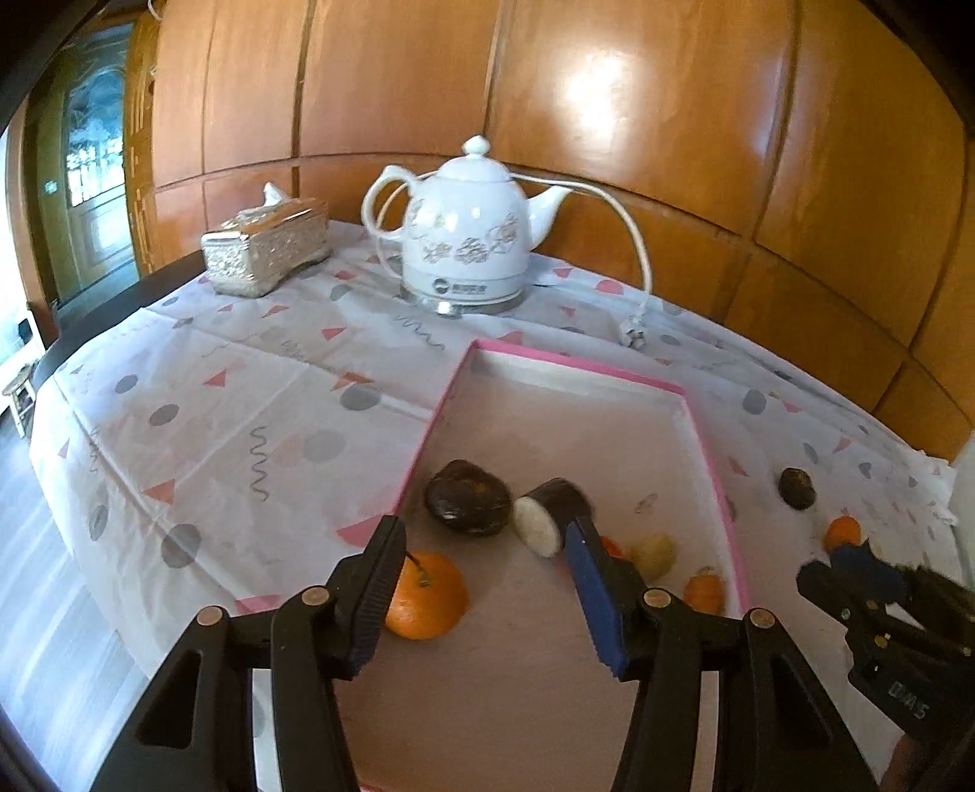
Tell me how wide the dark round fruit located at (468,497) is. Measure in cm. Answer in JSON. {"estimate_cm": 4.5}
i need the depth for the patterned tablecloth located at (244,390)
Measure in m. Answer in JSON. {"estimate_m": 0.270}
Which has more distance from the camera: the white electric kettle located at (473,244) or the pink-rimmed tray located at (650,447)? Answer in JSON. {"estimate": "white electric kettle"}
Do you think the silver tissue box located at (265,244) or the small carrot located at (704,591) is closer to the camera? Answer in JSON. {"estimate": "small carrot"}
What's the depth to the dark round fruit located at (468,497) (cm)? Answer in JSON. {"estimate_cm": 18.5}
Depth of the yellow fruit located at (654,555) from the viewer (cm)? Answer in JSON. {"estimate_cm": 17.6}
